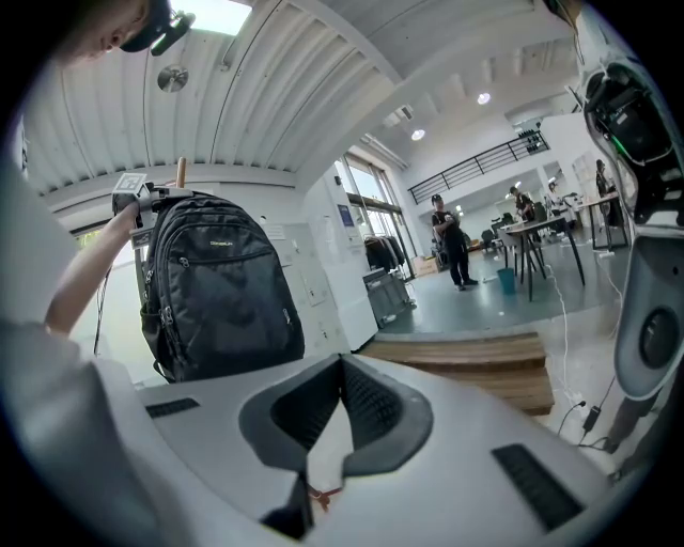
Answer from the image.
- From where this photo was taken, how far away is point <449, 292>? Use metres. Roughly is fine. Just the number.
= 2.60
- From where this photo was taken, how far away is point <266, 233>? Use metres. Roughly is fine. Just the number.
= 1.40
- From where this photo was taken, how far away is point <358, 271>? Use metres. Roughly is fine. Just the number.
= 2.13
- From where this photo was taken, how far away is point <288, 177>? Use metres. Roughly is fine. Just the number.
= 2.13
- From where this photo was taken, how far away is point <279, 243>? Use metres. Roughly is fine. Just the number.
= 1.48
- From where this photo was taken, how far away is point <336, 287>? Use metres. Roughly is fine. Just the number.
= 1.84
